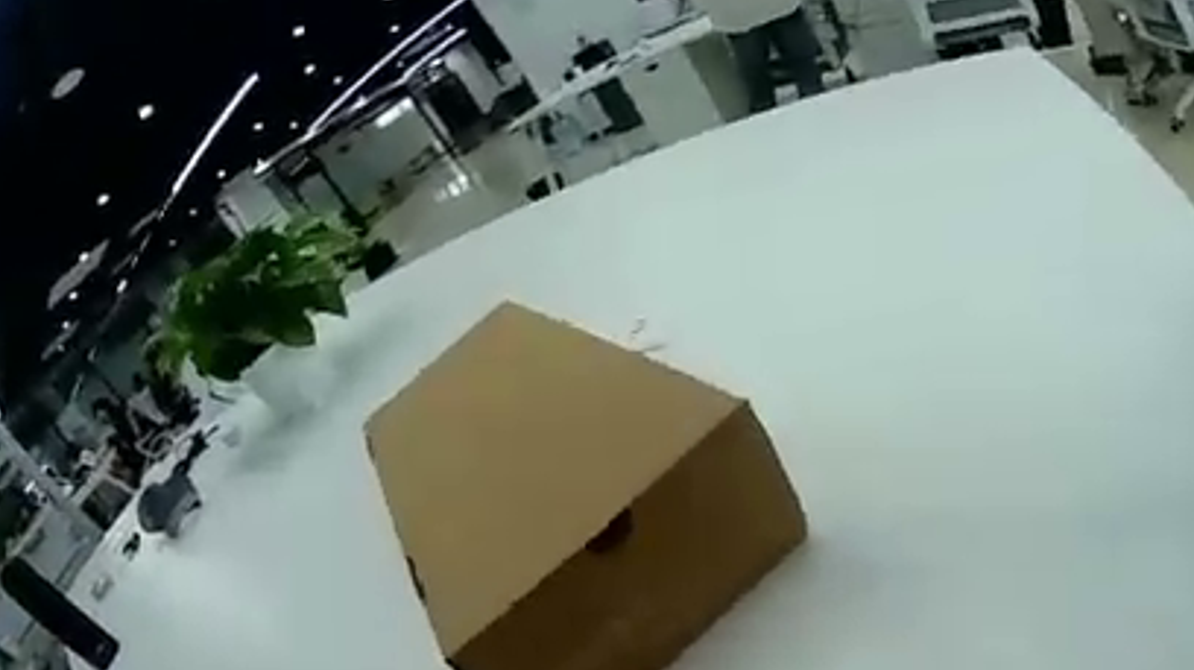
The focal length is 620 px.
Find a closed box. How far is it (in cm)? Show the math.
Location: (583, 507)
Endpoints: (431, 625), (695, 376)
Size in pixels = √((695 - 431)² + (625 - 376)²) = 363 px
Real size ≈ 15.6 cm
Depth = focal length × real size / size in pixels = 620 × 15.6 / 363 = 26.6 cm
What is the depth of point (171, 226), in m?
5.530
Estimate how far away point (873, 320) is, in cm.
36.8
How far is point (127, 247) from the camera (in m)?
5.246
